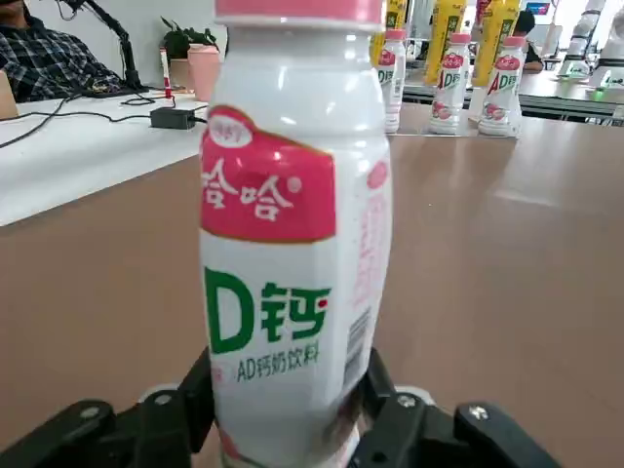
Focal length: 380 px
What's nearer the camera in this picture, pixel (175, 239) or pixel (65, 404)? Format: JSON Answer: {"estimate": "pixel (65, 404)"}
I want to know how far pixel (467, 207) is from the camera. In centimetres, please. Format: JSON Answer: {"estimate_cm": 47.0}
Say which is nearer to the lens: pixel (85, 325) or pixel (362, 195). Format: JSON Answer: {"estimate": "pixel (362, 195)"}
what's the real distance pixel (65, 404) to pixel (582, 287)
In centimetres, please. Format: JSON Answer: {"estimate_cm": 38.6}
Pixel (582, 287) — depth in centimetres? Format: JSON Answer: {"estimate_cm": 32.2}
